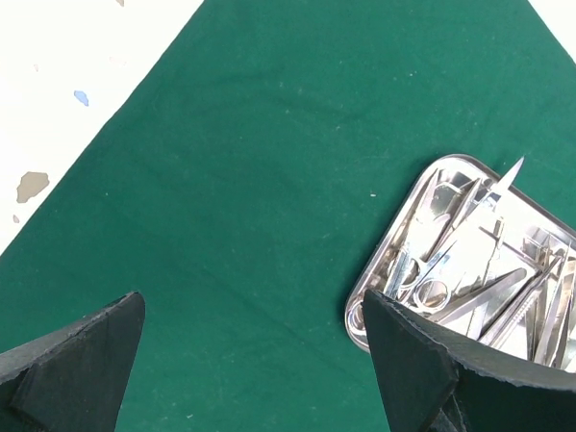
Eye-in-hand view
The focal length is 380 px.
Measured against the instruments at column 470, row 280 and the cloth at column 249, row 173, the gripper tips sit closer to the cloth.
